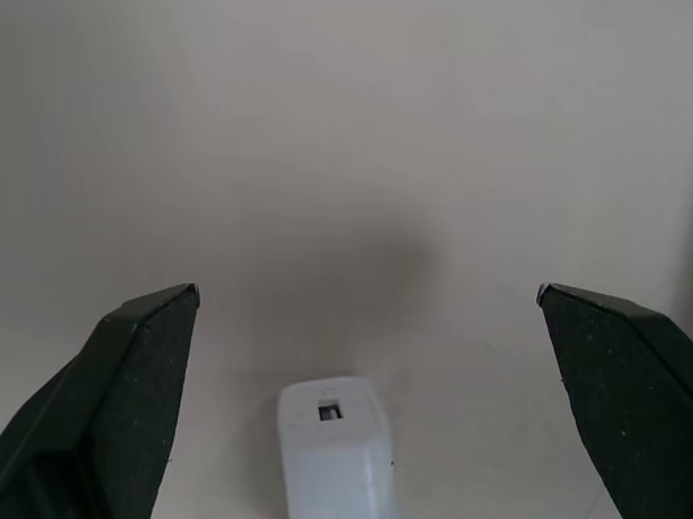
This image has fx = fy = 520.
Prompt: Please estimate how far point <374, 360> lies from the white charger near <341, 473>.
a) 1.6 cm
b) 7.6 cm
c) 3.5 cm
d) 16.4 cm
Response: c

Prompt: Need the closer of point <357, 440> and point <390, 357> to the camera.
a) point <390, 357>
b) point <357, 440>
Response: b

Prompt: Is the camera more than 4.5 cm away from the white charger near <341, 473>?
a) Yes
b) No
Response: a

